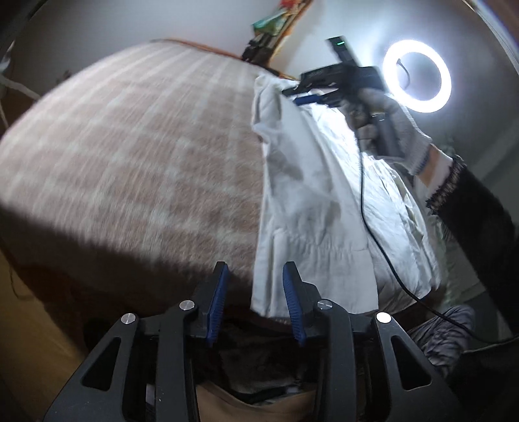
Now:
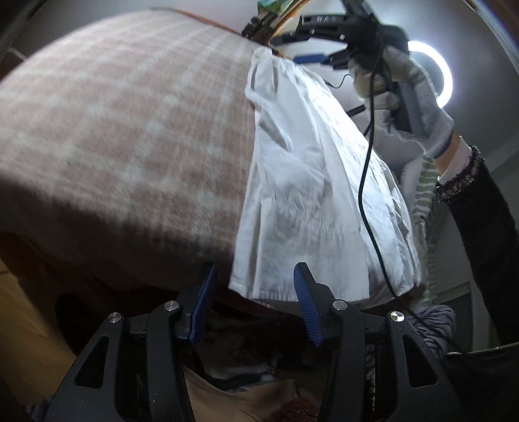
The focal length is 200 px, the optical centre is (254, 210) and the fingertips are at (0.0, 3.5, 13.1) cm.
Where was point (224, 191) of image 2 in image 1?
[240, 225]
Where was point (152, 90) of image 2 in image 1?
[166, 132]
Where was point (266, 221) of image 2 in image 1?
[278, 250]
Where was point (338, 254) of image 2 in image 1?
[347, 271]
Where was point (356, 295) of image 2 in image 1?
[366, 308]
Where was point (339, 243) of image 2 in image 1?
[348, 261]
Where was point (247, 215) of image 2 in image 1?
[262, 246]
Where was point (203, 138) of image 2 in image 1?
[217, 177]
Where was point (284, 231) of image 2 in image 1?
[295, 257]
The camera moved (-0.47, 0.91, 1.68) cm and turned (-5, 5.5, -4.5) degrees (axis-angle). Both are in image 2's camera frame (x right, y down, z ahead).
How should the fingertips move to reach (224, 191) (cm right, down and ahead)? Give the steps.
In image 1: (240, 225)
Lens distortion: small
Corrected for the turn = (240, 225) rotated by (5, -5.5, 4.5) degrees = (220, 206)
Shift in y = 206 - 191 = 15 px
Pixels from centre = 206 - 210 = -4 px
Depth = (focal length · move down - pixels from centre · move ahead) / shift = (200 · 0.91 - (-4) · 1.68) / 15 = (182 - (-6.72)) / 15 = 188.72 / 15 = 12.6 cm
Right of the camera = (x - centre x) · depth / focal length = (224 - 254) · 12.6 / 200 = -1.9 cm
Down from the camera = (y - centre y) · depth / focal length = (191 - 210) · 12.6 / 200 = -1.2 cm
Offset = (right, down, depth) - fingertips = (-1.9, -1.2, 12.6) - (0.0, 3.5, 13.1) = (-1.9, -4.7, -0.5) cm
Between the fingers? no
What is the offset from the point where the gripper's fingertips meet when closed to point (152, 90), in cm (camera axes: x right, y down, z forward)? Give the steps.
In image 1: (166, 132)
Lens distortion: too large to triangulate
Estimated depth ≈ 12.7 cm
Right of the camera ≈ -8.4 cm
Down from the camera ≈ -10.0 cm
Offset = (right, down, depth) - fingertips = (-8.4, -10.0, 12.7) - (0.0, 3.5, 13.1) = (-8.4, -13.5, -0.4) cm
Between the fingers? no
